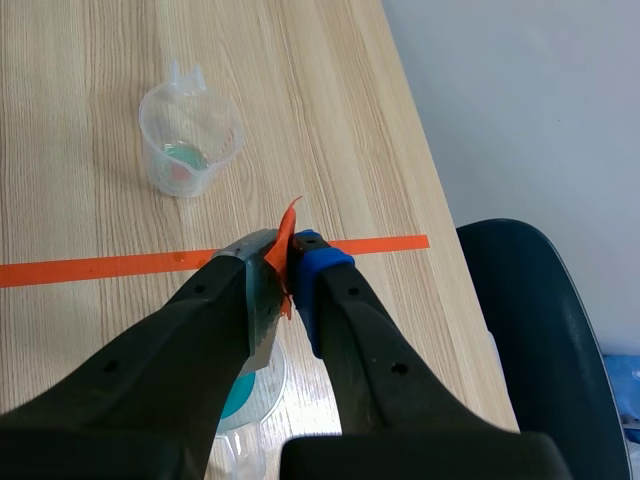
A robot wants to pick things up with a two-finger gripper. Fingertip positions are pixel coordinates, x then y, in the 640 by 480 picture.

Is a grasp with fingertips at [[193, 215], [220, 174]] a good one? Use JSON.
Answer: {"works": false, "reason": "finger_hits_object"}

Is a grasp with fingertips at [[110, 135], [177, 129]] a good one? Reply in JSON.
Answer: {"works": true}

